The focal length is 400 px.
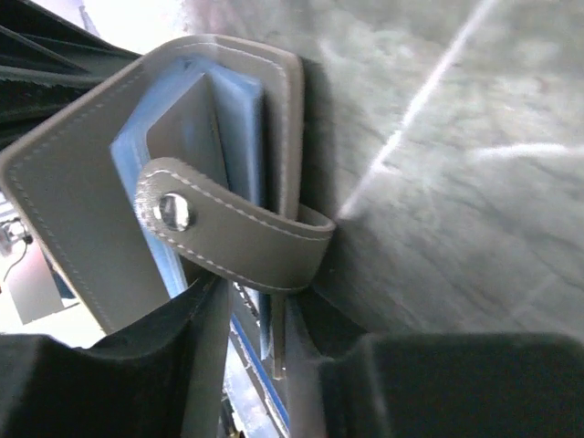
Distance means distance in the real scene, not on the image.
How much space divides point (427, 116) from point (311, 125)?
0.039 meters

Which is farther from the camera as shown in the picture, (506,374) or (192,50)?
(192,50)

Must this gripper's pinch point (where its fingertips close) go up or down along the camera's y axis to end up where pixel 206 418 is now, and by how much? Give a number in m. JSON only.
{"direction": "down", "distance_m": 0.032}

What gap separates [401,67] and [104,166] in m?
0.085

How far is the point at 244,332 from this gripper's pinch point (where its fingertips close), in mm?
154

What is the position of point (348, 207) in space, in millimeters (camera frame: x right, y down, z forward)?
(13, -3, 97)

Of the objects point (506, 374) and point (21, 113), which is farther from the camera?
point (21, 113)

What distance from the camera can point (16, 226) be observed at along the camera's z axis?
920 mm

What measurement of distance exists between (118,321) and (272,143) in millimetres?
82

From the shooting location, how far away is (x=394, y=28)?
64mm

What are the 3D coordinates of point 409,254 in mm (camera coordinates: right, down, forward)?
(24, 7, 82)

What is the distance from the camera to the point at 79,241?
0.111 metres

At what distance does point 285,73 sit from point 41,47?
0.092 meters

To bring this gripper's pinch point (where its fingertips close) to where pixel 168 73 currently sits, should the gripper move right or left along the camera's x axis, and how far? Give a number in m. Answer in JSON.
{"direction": "left", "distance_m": 0.023}

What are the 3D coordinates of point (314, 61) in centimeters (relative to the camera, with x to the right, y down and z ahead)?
(0.5, -3.5, 8.7)

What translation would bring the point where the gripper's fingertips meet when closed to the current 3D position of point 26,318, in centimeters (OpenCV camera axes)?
(-60.8, 21.6, 74.0)

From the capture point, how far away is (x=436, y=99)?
0.062 metres

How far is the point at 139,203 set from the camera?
3.60 inches

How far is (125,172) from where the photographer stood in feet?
0.319

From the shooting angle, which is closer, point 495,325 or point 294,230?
point 495,325

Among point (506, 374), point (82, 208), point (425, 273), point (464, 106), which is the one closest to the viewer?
point (506, 374)

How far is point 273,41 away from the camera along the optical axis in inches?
3.95

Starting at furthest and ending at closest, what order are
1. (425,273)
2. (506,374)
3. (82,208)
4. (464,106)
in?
(82,208)
(425,273)
(464,106)
(506,374)

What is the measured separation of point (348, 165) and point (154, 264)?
77 mm

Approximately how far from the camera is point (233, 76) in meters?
0.101

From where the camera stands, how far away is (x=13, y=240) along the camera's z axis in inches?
36.80
